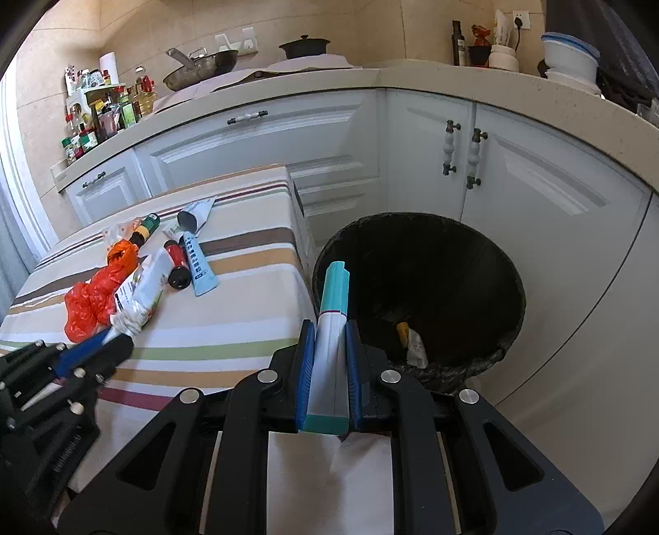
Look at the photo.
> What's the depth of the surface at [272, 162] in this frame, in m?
It's roughly 0.729 metres from the lens.
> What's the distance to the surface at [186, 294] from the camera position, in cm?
The camera is 20.0 centimetres from the surface at [186, 294].
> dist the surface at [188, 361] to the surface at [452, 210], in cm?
I'd say 55.9 centimetres.
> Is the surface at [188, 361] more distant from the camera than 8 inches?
nope
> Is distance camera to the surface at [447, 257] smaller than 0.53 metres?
yep
